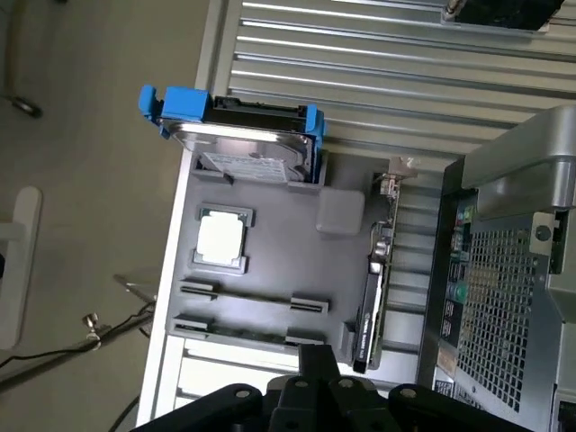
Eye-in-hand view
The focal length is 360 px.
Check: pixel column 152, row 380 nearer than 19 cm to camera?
No
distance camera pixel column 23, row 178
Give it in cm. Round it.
About 128 cm
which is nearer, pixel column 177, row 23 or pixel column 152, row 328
Pixel column 152, row 328
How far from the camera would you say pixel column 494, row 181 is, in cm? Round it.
About 28 cm
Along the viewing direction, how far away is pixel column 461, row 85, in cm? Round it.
About 37 cm
